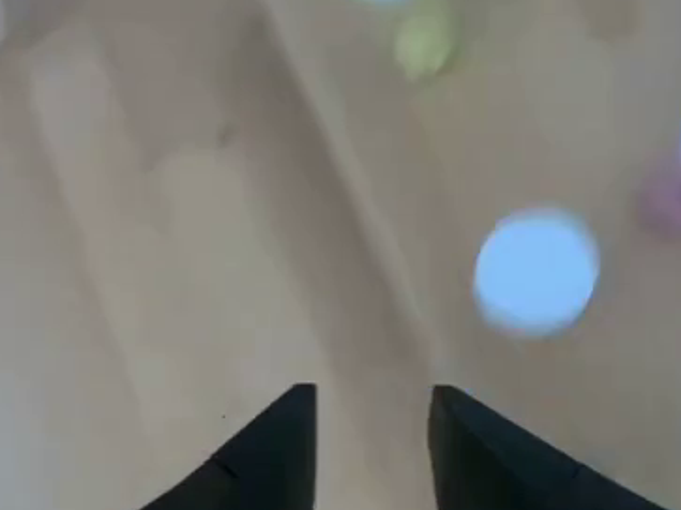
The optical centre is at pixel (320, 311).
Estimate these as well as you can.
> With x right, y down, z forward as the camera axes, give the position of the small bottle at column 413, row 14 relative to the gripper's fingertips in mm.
[23, -124, 103]
